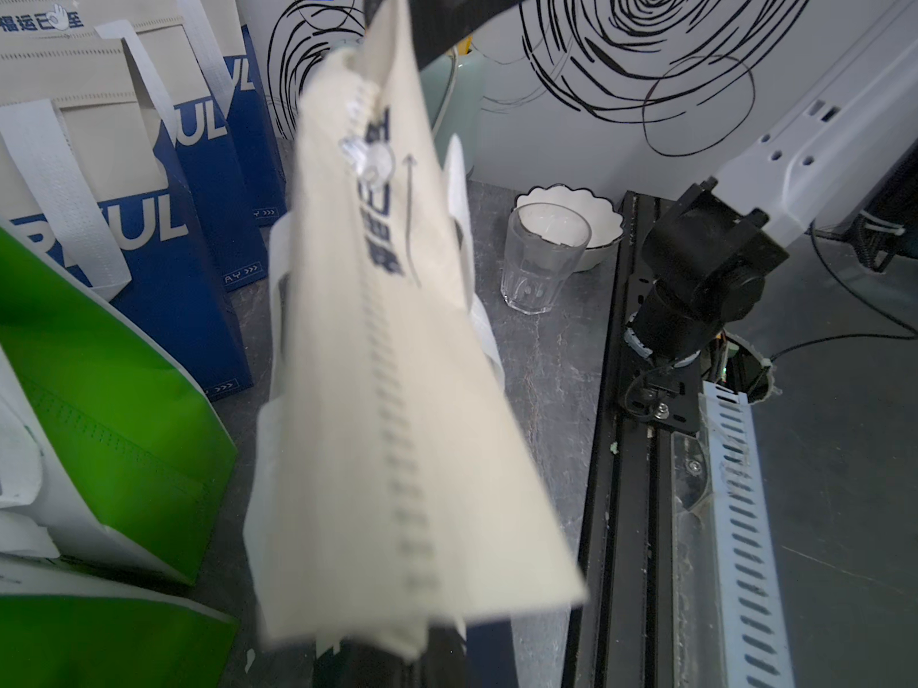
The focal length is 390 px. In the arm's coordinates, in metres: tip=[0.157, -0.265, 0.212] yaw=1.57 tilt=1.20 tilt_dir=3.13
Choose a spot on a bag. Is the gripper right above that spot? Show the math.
Bag: at (138, 452)
Where the gripper would land: (400, 657)
Error right in the image ≈ -0.151 m
Error up in the image ≈ 0.080 m
Image right, in the arm's axes = (cos(yaw), sin(yaw)) = (cos(1.57), sin(1.57)) = (0.001, 1.000)
Image up, in the arm's axes = (-sin(yaw), cos(yaw)) = (-1.000, 0.001)
Move = error right × image right + error up × image up = -0.151 × (0.001, 1.000) + 0.080 × (-1.000, 0.001) = (-0.080, -0.151) m
Target = tip + move = (0.157, -0.265) + (-0.080, -0.151) = (0.077, -0.416) m
Length of the move = √((-0.080)² + (-0.151)²) = 0.171 m
Lined up (within 0.02 m)? 0.171 ≥ 0.02, so no
